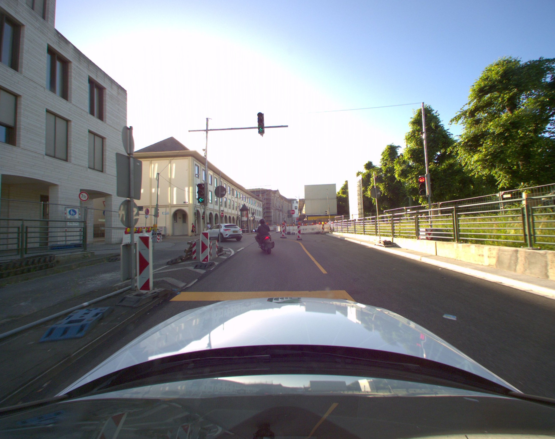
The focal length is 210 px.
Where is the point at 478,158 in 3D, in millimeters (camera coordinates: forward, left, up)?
(10712, -10180, 3029)

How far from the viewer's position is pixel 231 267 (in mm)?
6952

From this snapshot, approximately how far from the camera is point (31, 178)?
1082 centimetres

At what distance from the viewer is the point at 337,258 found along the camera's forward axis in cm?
820

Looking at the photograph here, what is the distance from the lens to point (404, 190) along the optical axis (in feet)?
74.4

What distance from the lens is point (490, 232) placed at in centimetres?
682

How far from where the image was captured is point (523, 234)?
5.07 m

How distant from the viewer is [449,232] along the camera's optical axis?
7315 mm

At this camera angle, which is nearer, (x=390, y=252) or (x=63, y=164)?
(x=390, y=252)

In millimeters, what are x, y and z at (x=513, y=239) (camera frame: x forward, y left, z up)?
(5315, -5928, -539)

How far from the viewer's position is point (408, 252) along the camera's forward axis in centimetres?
852

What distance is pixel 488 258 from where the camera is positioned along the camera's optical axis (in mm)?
5794

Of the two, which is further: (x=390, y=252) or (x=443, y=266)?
(x=390, y=252)

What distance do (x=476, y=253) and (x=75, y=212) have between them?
62.5 feet

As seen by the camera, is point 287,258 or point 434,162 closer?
point 287,258

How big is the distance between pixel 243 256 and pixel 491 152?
13.3 m

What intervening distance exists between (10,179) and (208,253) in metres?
12.7

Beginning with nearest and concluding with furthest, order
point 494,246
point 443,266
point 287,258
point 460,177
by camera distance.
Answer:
point 494,246
point 443,266
point 287,258
point 460,177

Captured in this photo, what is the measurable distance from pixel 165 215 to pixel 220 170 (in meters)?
23.0

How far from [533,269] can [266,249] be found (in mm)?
8100

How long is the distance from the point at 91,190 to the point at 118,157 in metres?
13.5

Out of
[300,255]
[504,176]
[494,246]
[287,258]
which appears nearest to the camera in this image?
[494,246]

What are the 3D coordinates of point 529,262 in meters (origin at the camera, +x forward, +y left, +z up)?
(4.84, -5.79, -1.01)
